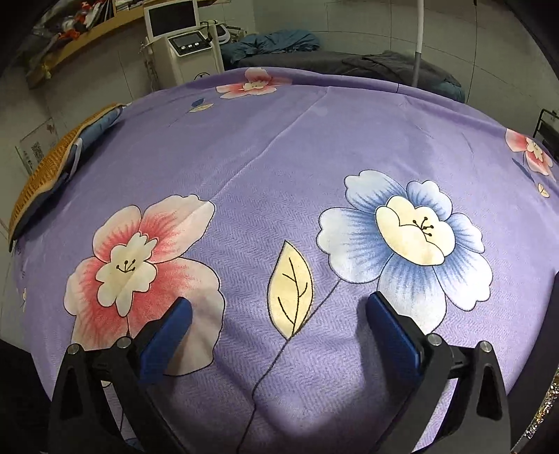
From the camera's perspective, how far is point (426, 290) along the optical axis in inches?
4.02

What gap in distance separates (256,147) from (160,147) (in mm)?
146

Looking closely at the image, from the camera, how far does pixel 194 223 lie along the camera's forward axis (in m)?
0.15

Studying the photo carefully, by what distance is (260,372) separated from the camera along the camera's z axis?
0.08m

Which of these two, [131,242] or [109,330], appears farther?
[131,242]

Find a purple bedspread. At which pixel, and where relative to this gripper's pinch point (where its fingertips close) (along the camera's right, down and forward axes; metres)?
(279, 147), offset (0.001, -0.127, 0.079)

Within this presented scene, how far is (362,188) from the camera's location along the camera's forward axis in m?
0.16

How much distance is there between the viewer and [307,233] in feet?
0.46

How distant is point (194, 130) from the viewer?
0.27 m

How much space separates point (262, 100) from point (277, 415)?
1.317 ft

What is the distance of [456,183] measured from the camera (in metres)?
0.15

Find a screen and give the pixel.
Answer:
[178,31]

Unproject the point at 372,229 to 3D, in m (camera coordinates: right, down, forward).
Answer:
(0.063, -0.004, 0.135)

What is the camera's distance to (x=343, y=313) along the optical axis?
10.3 cm

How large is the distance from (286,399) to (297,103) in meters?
0.36

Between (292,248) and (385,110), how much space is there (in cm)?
28.3

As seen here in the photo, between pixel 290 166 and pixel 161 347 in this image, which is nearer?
pixel 161 347

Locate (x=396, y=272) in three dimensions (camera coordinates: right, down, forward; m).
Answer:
(0.070, 0.022, 0.114)

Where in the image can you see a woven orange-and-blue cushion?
(52, 167)

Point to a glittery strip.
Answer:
(545, 409)

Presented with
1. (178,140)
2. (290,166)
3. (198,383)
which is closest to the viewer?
(198,383)
